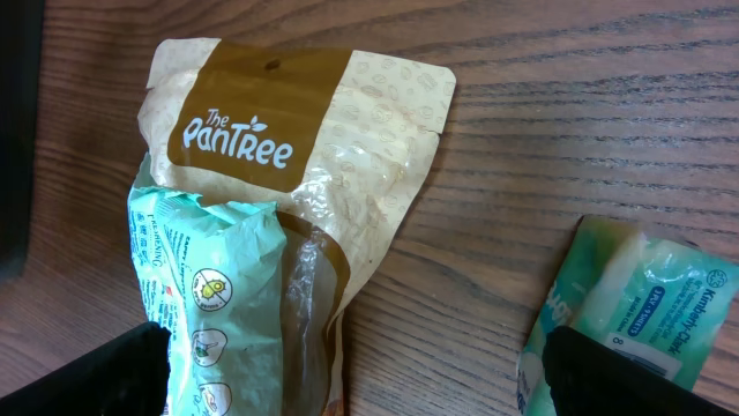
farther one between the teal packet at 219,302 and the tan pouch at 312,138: The tan pouch.
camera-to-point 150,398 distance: 0.09 m.
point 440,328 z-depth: 0.16 m.
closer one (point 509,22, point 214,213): Point 214,213.
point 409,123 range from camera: 0.14 m.
